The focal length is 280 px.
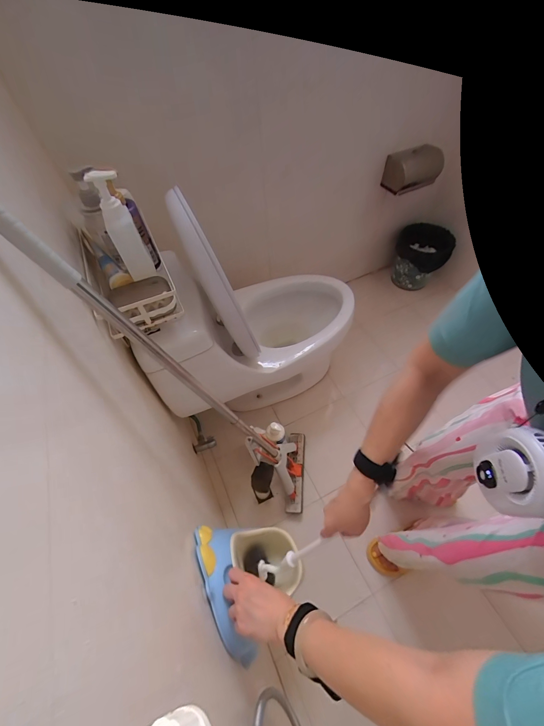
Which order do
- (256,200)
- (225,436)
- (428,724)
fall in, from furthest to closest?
1. (225,436)
2. (256,200)
3. (428,724)

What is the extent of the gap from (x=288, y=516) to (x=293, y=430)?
0.32 metres

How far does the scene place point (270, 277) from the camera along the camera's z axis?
139.7cm

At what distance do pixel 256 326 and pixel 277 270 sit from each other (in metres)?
0.49

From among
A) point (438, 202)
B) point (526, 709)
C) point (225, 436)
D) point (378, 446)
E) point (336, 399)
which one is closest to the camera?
point (526, 709)

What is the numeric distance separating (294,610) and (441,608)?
0.68 meters

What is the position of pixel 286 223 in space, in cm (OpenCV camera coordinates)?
(6.1, -57.6, 116.5)

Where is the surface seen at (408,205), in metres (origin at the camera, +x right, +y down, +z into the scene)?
(0.633, -0.734, 1.308)

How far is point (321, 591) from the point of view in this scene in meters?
0.84

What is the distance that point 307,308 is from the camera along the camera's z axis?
1.05 meters

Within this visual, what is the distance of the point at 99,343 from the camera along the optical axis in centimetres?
53.5

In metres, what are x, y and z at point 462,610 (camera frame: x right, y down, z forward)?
(0.527, 0.684, 0.778)

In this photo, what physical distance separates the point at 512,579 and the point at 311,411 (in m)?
0.77

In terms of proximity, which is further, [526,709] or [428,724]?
[428,724]

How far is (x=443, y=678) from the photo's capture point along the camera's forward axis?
0.23 meters

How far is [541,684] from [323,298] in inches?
38.48

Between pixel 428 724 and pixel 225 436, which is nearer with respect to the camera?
pixel 428 724

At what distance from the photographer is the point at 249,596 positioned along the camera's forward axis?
1.435 ft

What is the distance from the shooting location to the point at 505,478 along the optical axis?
292 mm

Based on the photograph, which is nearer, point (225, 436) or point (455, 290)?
point (225, 436)

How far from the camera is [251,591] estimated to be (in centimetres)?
44.2

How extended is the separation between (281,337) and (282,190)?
0.51 metres

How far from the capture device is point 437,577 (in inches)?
32.90
